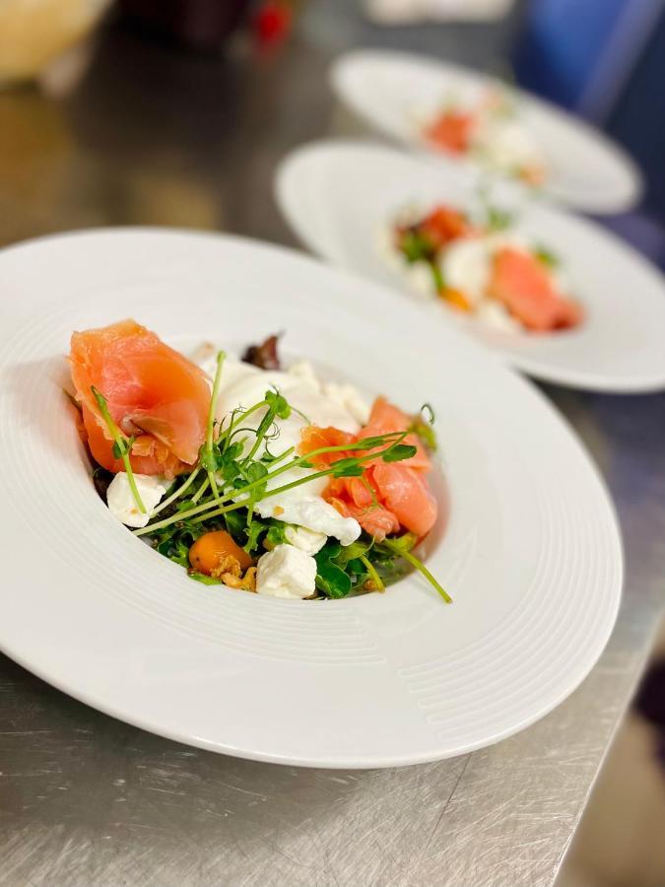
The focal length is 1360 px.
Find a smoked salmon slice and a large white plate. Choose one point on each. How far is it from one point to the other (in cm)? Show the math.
Smoked salmon slice: pixel (140, 397), depth ≈ 51.1 cm
Large white plate: pixel (433, 82), depth ≈ 110.9 cm
Gap across the image ≈ 31.7 cm
Depth gap = 110.9 − 51.1 = 59.8 cm
Total distance = √(gap across the image² + depth gap²) = √(31.7² + 59.8²) = 67.7 cm
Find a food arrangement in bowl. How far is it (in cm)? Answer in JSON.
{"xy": [252, 465], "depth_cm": 50.3}
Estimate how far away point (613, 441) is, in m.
0.754
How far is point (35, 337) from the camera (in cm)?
53.0
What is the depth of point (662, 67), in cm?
163.0
